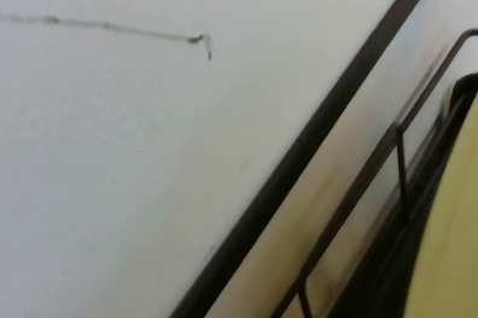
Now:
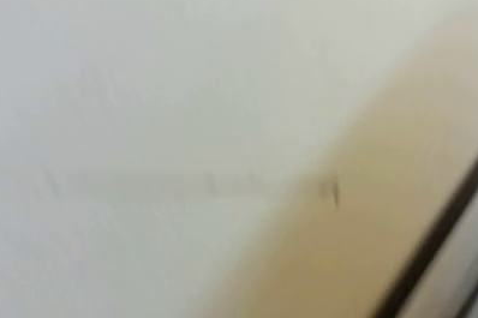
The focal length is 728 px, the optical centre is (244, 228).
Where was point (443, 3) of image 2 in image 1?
out of view
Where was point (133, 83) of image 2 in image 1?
out of view
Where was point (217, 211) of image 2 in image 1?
[82, 55]
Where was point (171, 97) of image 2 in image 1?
out of view
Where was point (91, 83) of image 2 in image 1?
out of view
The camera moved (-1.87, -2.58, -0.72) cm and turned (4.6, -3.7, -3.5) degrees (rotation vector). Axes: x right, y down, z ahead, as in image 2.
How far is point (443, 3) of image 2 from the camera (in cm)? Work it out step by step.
In image 1: out of view, so can't triangulate
Depth ≈ 25.3 cm
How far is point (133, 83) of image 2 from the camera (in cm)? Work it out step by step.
In image 1: out of view, so can't triangulate
Depth ≈ 16.3 cm
